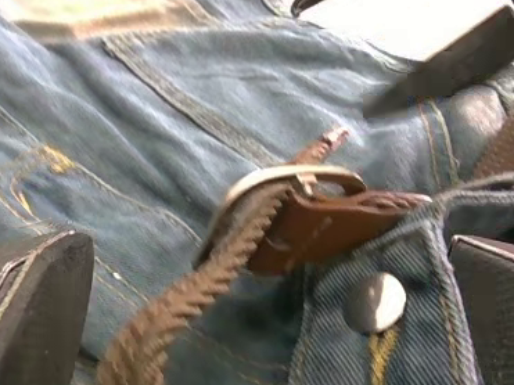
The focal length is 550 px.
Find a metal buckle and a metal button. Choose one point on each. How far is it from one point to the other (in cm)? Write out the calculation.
Metal buckle: pixel (308, 175), depth ≈ 15.3 cm
Metal button: pixel (376, 302), depth ≈ 14.4 cm
Offset in the image plane ≈ 3.9 cm
Depth offset = 15.3 - 14.4 = 0.9 cm
Total distance = √(offset in the image plane² + depth offset²) = √(3.9² + 0.9²) = 4.0 cm
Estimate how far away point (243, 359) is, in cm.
16.7
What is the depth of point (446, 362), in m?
0.122
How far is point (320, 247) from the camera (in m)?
0.159
